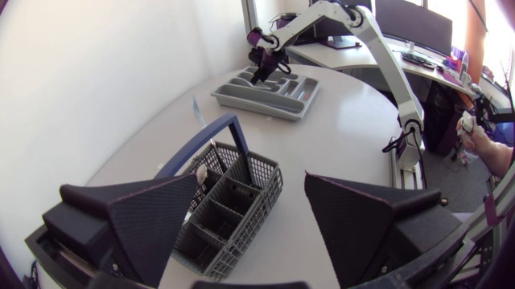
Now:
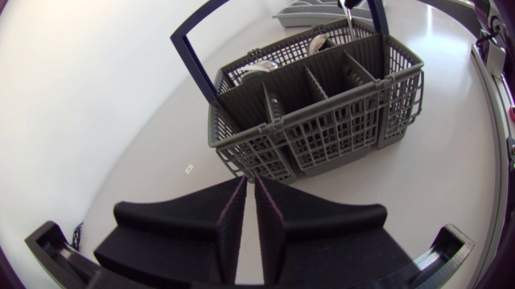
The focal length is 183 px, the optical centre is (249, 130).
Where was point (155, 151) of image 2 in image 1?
hidden
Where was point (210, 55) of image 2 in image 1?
[151, 118]
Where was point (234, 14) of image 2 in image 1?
[178, 77]
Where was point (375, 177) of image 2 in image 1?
[270, 259]
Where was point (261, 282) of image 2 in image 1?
out of view
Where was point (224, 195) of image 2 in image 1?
on the gripper
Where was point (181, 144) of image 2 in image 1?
hidden
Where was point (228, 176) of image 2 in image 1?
hidden
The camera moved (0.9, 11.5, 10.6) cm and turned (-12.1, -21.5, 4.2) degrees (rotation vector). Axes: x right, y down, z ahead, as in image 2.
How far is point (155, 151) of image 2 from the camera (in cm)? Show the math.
Same point in image 1: hidden, so can't triangulate
Depth by eye ≈ 43.7 cm
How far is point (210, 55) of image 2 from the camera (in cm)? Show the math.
Same point in image 1: (151, 118)
Lens distortion: too large to triangulate
Depth by eye ≈ 70.9 cm
